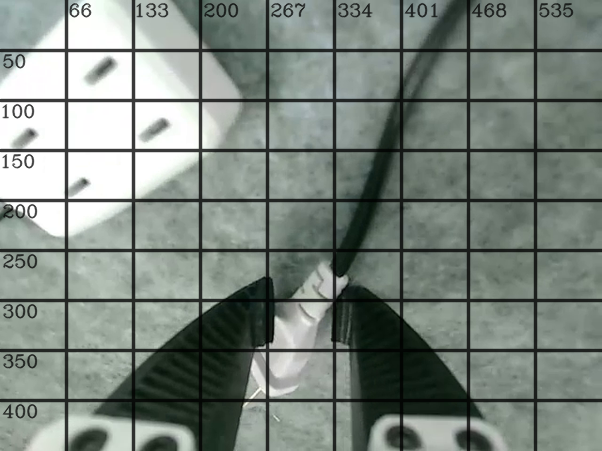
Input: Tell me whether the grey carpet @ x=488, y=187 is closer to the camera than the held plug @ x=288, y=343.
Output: yes
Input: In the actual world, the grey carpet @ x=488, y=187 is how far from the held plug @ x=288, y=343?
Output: around 7.2 centimeters
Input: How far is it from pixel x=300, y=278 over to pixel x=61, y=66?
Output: around 8.4 centimeters
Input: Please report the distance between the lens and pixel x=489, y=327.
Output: around 13.1 centimeters
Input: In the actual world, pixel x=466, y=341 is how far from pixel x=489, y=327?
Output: around 0.9 centimeters
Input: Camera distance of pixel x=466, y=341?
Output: around 13.5 centimeters
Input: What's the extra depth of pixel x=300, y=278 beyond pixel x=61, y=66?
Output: around 5.4 centimeters
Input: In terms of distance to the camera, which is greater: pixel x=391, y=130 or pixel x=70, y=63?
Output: pixel x=391, y=130
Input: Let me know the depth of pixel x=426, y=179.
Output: around 10.6 centimeters
